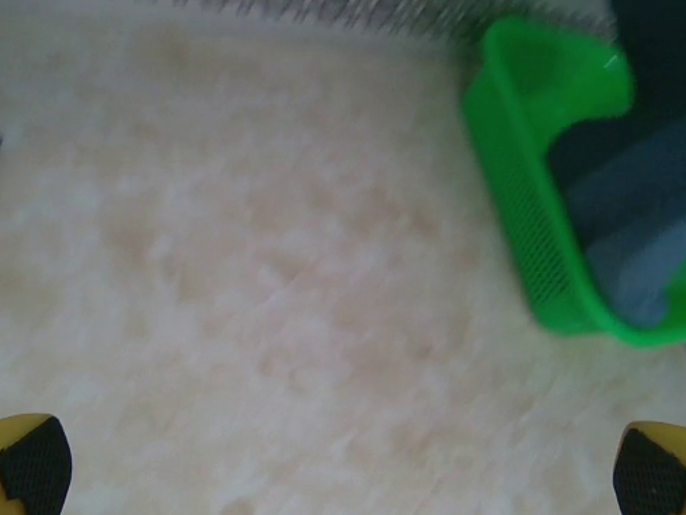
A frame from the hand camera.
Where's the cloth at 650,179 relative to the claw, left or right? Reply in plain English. Right, that's it.
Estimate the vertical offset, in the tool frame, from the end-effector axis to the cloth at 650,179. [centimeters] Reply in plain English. It's 8 centimeters down in the gripper's frame.
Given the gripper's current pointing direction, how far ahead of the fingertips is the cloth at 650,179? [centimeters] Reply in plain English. Approx. 36 centimeters.
